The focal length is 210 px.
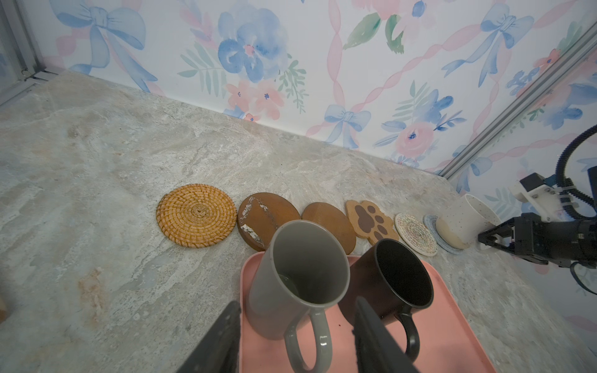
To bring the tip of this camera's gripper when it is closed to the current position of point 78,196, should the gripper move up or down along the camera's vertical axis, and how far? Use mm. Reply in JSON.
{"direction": "up", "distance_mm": 45}

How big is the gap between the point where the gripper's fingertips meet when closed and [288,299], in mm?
82

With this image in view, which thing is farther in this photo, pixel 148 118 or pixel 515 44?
pixel 515 44

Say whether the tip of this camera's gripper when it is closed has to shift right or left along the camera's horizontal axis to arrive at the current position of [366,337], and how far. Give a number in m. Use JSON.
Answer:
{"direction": "right", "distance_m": 0.027}

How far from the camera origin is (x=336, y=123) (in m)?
0.62

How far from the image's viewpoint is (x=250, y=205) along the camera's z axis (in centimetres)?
34.1

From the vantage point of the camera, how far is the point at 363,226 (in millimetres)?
424

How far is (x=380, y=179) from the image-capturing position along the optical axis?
1.941 feet

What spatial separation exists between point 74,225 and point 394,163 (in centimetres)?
75.8

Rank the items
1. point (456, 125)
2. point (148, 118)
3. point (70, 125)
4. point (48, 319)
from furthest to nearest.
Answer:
1. point (456, 125)
2. point (148, 118)
3. point (70, 125)
4. point (48, 319)

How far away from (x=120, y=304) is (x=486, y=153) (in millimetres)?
1019

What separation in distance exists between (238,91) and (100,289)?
0.44 meters

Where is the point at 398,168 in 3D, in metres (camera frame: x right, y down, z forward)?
(0.344, -0.071, 0.686)

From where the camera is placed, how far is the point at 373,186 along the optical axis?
550mm

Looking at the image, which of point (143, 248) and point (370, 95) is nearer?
point (143, 248)

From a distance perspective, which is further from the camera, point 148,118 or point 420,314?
point 148,118

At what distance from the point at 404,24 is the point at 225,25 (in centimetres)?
39.4

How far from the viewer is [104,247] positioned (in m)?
0.24

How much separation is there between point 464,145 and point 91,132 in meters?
1.03

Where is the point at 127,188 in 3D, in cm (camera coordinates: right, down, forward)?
(-23.5, -0.4, 29.6)

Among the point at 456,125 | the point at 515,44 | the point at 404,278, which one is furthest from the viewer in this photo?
the point at 456,125

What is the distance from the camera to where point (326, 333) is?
0.556 feet

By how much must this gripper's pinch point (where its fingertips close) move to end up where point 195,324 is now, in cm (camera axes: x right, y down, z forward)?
(-10.6, 8.3, 13.1)

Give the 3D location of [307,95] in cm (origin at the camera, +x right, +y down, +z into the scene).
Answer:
(3.5, -23.4, 54.6)

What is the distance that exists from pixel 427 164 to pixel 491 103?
24.1cm

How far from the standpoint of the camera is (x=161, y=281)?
23.9cm

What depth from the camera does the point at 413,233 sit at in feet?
1.55
